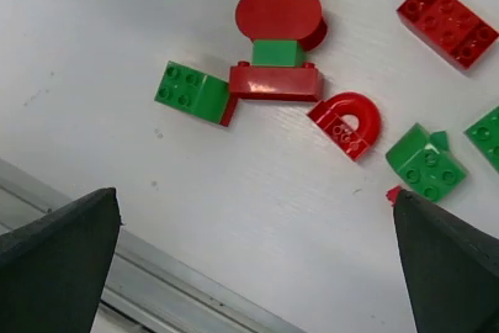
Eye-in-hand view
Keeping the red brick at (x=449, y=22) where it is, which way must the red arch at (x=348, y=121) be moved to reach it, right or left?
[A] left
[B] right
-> [B]
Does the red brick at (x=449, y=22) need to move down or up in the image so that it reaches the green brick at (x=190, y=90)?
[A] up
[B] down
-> [B]
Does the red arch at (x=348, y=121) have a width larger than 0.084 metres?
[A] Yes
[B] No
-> [B]
